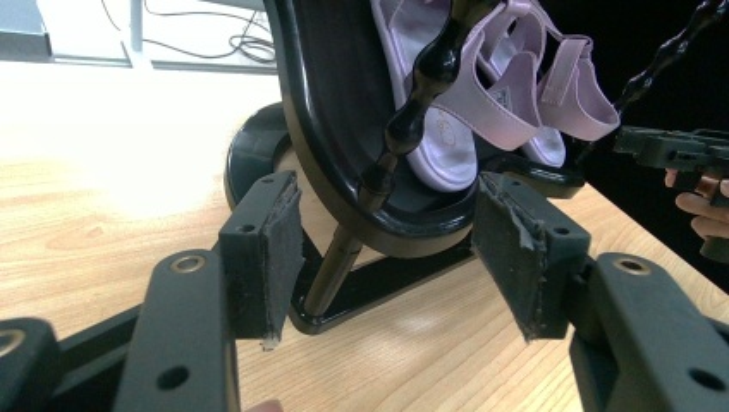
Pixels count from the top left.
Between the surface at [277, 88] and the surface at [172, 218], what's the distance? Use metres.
0.24 m.
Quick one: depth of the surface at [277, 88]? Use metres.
0.44 m.
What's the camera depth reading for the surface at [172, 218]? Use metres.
0.26 m.
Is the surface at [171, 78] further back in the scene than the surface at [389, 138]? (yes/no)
Yes.
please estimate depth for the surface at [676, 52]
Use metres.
0.27 m.
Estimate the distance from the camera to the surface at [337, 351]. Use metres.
0.23 m.
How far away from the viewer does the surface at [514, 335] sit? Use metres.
0.30 m.
